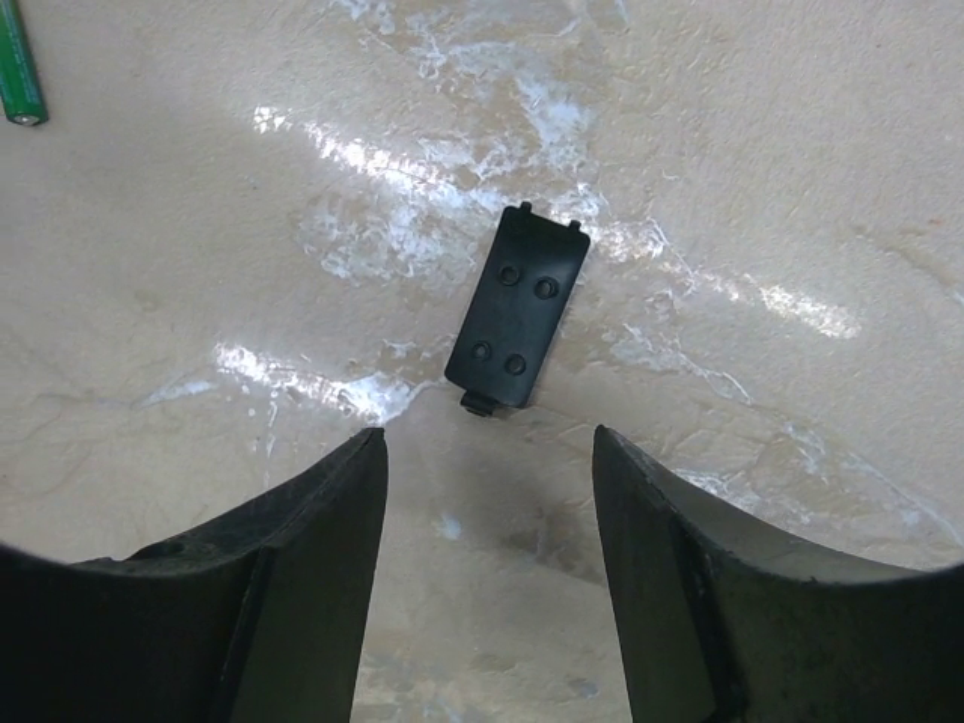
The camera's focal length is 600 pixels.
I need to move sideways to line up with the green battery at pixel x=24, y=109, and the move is 14.8 cm to the left.
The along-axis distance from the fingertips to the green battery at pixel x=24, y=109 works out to 10.1 cm.
